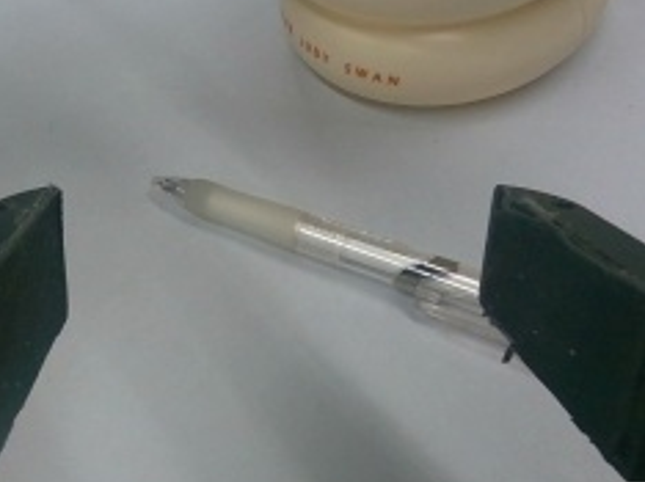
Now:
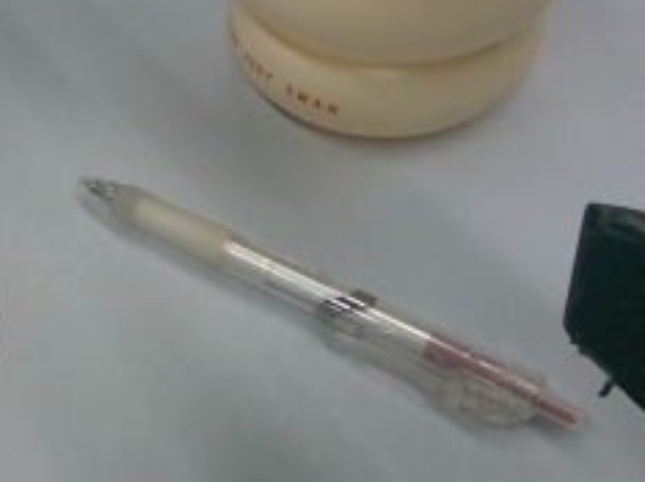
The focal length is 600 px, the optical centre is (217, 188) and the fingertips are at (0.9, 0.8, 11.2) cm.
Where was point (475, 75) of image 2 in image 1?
[541, 25]
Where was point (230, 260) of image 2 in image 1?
[303, 240]
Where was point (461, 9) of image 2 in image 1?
out of view
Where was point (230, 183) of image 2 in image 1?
[297, 167]
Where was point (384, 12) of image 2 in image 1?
out of view
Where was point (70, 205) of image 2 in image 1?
[145, 205]
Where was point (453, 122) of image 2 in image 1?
[526, 79]
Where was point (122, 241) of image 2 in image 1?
[198, 233]
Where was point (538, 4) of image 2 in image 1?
out of view
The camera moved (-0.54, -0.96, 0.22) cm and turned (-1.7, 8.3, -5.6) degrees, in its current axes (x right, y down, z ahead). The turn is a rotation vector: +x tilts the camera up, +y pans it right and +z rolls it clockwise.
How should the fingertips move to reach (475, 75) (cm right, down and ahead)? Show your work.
Same point in image 1: (541, 25)
Lens distortion: small
With the camera's turn undone = (541, 25) rotated by (1.7, -8.3, 5.6) degrees = (452, 44)
Shift in y = 44 - 75 = -31 px
Pixels from centre = 44 - 188 = -144 px
Depth = (focal length · move down - pixels from centre · move ahead) / shift = (600 · (-0.96) - (-144) · 0.22) / (-31) = (-576 - (-31.68)) / (-31) = -544.32 / (-31) = 17.6 cm
Right of the camera = (x - centre x) · depth / focal length = (475 - 217) · 17.6 / 600 = 7.6 cm
Down from the camera = (y - centre y) · depth / focal length = (75 - 188) · 17.6 / 600 = -3.3 cm
Offset = (right, down, depth) - fingertips = (7.6, -3.3, 17.6) - (0.9, 0.8, 11.2) = (6.7, -4.1, 6.4) cm
Between the fingers? no
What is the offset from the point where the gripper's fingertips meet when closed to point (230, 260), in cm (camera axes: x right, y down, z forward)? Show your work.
Same point in image 1: (303, 240)
Lens distortion: small
With the camera's turn undone = (303, 240) rotated by (1.7, -8.3, 5.6) degrees = (211, 226)
Shift in y = 226 - 260 = -34 px
Pixels from centre = 226 - 188 = 38 px
Depth = (focal length · move down - pixels from centre · move ahead) / shift = (600 · (-0.96) - 38 · 0.22) / (-34) = (-576 - 8.36) / (-34) = -584.36 / (-34) = 17.2 cm
Right of the camera = (x - centre x) · depth / focal length = (230 - 217) · 17.2 / 600 = 0.4 cm
Down from the camera = (y - centre y) · depth / focal length = (260 - 188) · 17.2 / 600 = 2.1 cm
Offset = (right, down, depth) - fingertips = (0.4, 2.1, 17.2) - (0.9, 0.8, 11.2) = (-0.5, 1.3, 6.0) cm
Between the fingers? no
